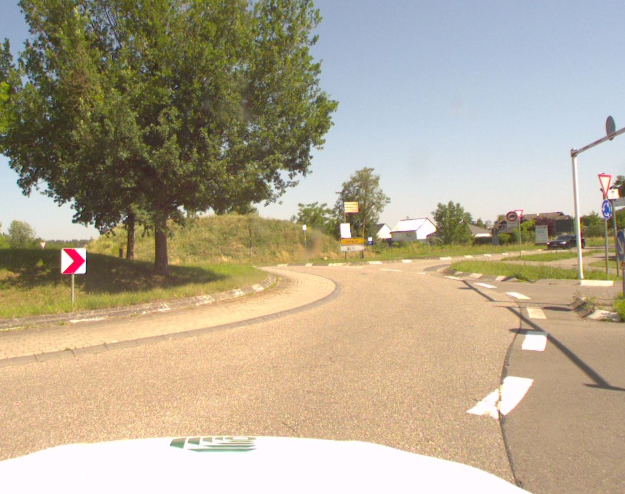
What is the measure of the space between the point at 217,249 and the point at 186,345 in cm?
3805

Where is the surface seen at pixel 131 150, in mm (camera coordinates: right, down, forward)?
(-4074, -2120, 11210)

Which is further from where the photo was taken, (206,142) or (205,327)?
(206,142)

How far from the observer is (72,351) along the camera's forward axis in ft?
22.0

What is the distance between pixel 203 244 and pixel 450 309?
120 feet

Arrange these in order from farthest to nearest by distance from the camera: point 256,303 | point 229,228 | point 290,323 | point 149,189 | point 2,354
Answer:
1. point 229,228
2. point 149,189
3. point 256,303
4. point 290,323
5. point 2,354

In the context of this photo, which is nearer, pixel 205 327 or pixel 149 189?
pixel 205 327

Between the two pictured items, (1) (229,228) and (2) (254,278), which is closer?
(2) (254,278)

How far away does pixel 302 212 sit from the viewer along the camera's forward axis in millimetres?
72280

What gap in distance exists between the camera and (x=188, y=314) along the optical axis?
9827mm

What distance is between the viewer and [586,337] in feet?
28.1

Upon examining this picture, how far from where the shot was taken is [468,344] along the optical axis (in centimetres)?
797

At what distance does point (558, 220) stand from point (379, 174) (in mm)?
47359

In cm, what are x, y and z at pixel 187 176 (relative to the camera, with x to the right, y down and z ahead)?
(-295, -161, 1191)

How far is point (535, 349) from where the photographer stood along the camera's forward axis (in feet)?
25.0

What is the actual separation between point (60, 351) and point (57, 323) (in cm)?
206

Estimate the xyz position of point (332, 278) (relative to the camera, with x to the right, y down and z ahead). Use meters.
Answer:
(0.52, 1.12, 19.68)

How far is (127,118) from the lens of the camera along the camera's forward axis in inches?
420

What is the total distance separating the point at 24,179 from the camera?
501 inches

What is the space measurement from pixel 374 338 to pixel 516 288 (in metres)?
8.67

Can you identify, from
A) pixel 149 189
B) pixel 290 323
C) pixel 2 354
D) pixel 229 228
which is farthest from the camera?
pixel 229 228

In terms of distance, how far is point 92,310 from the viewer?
9.12m

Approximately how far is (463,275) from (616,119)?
792 centimetres
